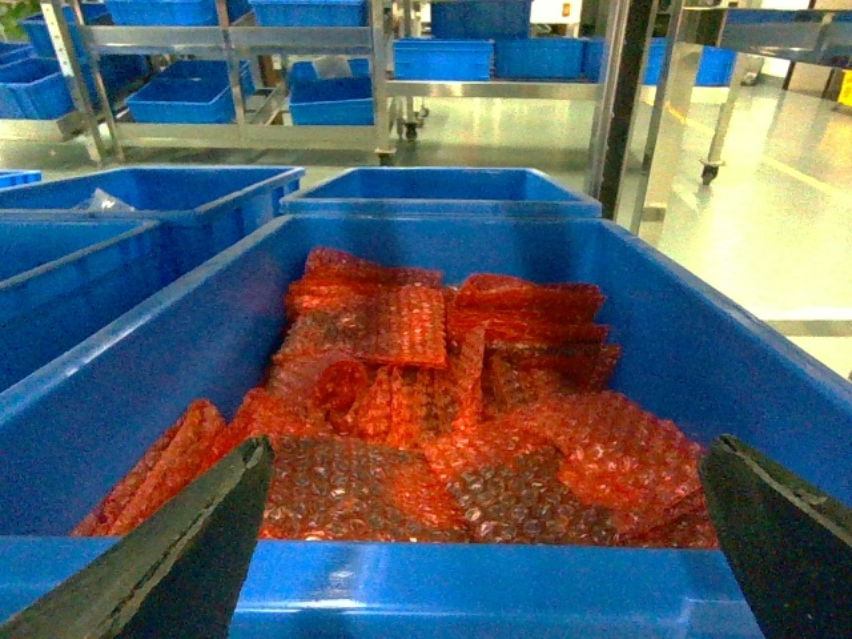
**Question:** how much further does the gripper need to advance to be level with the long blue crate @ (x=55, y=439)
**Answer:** ~8.6 cm

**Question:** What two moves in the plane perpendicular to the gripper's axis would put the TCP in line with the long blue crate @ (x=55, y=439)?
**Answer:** left: 16.4 cm, down: 7.6 cm

